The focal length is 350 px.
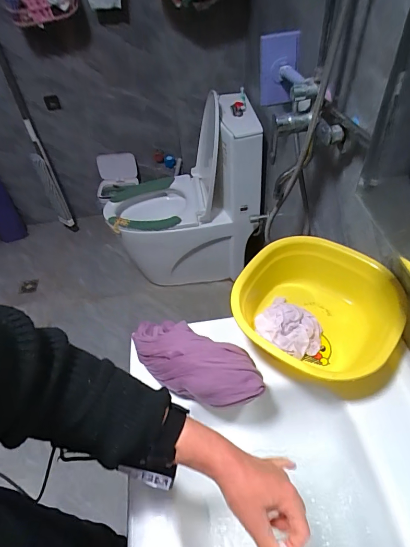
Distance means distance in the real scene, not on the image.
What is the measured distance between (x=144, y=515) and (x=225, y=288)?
119.3cm

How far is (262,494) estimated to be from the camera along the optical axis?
37.4cm

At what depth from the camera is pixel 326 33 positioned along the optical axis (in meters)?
0.667

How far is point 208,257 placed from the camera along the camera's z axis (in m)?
1.594

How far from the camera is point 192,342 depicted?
0.551 metres

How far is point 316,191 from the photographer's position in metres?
0.873

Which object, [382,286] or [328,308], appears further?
[328,308]

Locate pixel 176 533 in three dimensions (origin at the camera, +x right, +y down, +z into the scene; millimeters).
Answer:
(-38, 350, 475)

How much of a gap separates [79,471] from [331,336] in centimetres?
103.2

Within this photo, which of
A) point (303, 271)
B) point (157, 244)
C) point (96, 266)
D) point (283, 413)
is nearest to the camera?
point (283, 413)

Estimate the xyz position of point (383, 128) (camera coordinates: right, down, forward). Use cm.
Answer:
(94.9, -76.9, 187.6)

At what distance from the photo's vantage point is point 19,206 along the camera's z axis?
186.2 centimetres

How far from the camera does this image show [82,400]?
344 millimetres

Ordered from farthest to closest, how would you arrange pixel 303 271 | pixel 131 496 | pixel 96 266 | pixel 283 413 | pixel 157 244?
1. pixel 96 266
2. pixel 157 244
3. pixel 303 271
4. pixel 283 413
5. pixel 131 496

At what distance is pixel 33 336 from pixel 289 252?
0.493m

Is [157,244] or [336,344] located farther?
[157,244]

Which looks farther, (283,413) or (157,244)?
(157,244)

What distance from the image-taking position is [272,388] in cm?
60.9

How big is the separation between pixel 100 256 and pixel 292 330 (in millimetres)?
1457

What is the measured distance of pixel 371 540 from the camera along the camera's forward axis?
0.486m

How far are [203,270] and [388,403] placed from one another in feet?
3.802

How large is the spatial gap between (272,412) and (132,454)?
311mm

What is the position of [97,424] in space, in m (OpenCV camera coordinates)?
(-0.104, 0.146, 0.344)
